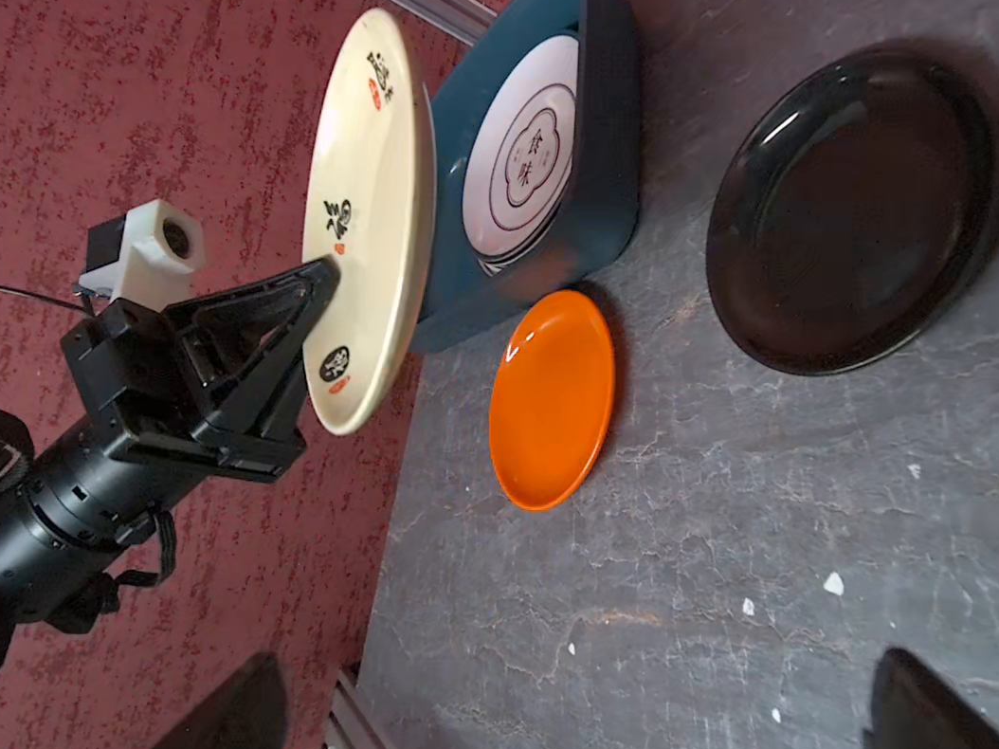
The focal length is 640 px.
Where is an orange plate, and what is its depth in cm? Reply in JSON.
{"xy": [556, 374], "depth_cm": 47.7}
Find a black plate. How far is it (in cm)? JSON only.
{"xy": [860, 192], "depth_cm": 31.3}
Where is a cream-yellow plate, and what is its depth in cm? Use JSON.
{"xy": [367, 228], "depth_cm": 27.8}
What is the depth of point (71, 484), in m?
0.27
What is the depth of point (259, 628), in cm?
65.1
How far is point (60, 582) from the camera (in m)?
0.28
